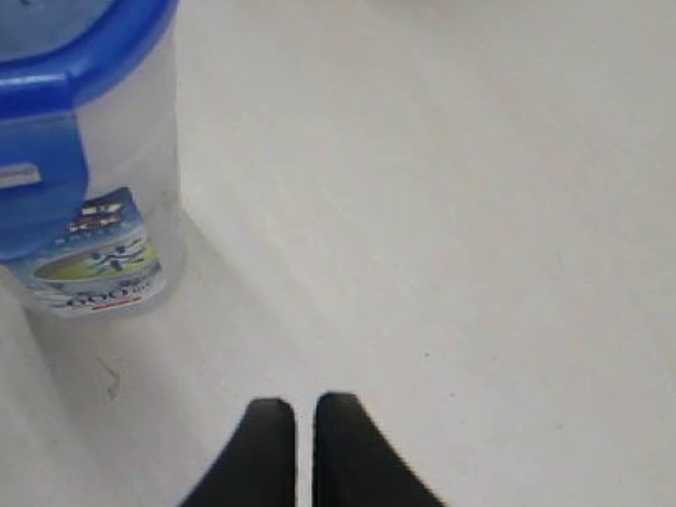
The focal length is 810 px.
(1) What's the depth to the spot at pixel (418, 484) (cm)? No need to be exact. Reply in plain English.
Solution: 9 cm from the camera.
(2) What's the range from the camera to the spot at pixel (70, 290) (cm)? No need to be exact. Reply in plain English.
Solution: Close to 24 cm.
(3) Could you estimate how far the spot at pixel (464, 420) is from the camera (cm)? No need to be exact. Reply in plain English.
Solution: The camera is 30 cm from the spot at pixel (464, 420).
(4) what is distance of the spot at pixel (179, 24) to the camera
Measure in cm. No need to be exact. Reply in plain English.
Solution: I'd say 33 cm.
